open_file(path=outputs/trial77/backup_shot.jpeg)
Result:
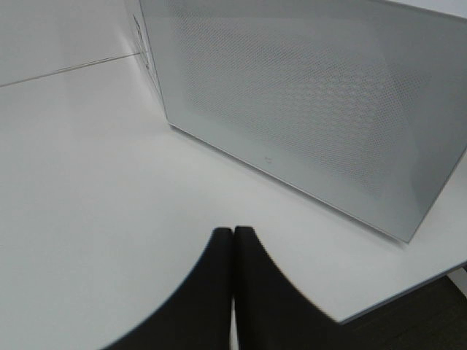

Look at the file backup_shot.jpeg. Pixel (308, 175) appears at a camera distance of 39.3 cm.
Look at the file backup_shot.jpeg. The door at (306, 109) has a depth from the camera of 33.7 cm.
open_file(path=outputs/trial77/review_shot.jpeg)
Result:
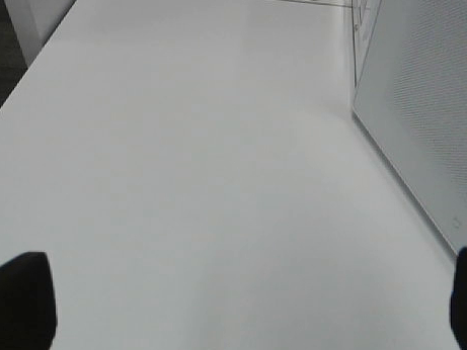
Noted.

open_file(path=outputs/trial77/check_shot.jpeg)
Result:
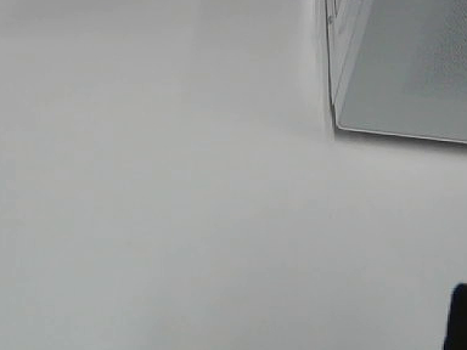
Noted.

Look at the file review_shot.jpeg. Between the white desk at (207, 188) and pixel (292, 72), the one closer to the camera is the white desk at (207, 188).
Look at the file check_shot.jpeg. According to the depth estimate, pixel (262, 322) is 33.7 cm from the camera.
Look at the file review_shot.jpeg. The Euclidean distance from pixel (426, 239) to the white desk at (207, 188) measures 16.6 cm.
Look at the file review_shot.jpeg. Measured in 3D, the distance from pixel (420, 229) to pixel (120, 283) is 21.6 cm.
